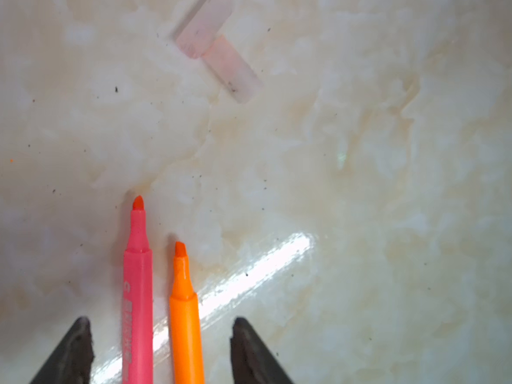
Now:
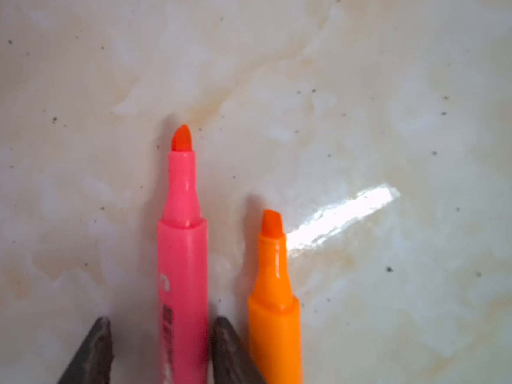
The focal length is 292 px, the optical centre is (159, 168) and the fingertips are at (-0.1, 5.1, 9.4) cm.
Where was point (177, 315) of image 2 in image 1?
[134, 306]
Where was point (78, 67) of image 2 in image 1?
[70, 161]
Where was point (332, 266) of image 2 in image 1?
[217, 274]
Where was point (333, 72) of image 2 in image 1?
[210, 167]
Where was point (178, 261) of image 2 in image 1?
[136, 273]
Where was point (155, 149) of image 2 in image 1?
[114, 208]
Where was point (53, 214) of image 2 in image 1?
[48, 250]
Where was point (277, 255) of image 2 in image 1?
[183, 267]
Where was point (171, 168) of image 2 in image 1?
[132, 219]
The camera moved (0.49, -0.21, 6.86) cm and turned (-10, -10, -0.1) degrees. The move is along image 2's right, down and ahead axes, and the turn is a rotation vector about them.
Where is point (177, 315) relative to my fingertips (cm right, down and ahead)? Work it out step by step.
In image 1: (134, 306)
Lens distortion: small
Corrected for the turn = (134, 306) rotated by (10, 10, 0.1) degrees = (185, 248)
Shift in y = 248 - 315 = -67 px
Pixels from centre = 248 - 168 = 80 px
Depth = (focal length · move down - pixels from centre · move ahead) / shift = (292 · (-0.21) - 80 · 6.86) / (-67) = (-61.32 - 548.8) / (-67) = -610.12 / (-67) = 9.1 cm
Right of the camera ≈ 0.6 cm
Down from the camera ≈ 4.3 cm
From the fingertips = (right, down, depth) - fingertips = (0.6, 4.3, 9.1) - (-0.1, 5.1, 9.4) = (0.7, -0.8, -0.3) cm
Between the fingers? yes
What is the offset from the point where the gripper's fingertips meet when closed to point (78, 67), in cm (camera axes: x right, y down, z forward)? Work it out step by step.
In image 1: (70, 161)
Lens distortion: small
Corrected for the turn = (70, 161) rotated by (10, 10, 0.1) degrees = (122, 110)
Shift in x = 122 - 78 = 44 px
Pixels from centre = 122 - 159 = -37 px
Depth = (focal length · move right - pixels from centre · move ahead) / shift = (292 · 0.49 - (-37) · 6.86) / 44 = (143.08 - (-253.82)) / 44 = 396.9 / 44 = 9.0 cm
Right of the camera ≈ -2.5 cm
Down from the camera ≈ -2.9 cm
From the fingertips = (right, down, depth) - fingertips = (-2.5, -2.9, 9.0) - (-0.1, 5.1, 9.4) = (-2.4, -8.0, -0.4) cm
Between the fingers? no
